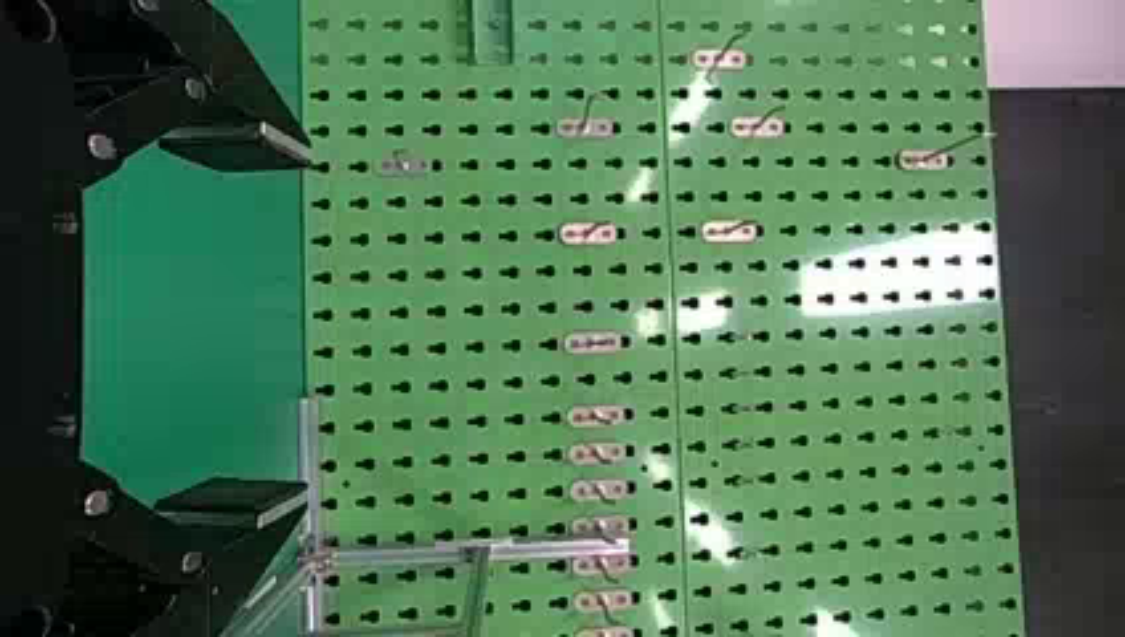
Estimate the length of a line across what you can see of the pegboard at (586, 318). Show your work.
True span ~ 98.2 cm
Opposite edges: (309, 318), (998, 318)
Span in pixels = 998 - 309 = 689 px
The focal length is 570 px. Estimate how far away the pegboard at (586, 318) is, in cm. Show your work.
Distance = focal length * true span / span in pixels = 570 * 98.2 / 689 = 81.2 cm
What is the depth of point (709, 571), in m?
0.79
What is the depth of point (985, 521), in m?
0.82
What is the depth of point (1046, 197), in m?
0.92
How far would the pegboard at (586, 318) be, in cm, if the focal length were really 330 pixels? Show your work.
Distance = focal length * true span / span in pixels = 330 * 98.2 / 689 = 47.0 cm
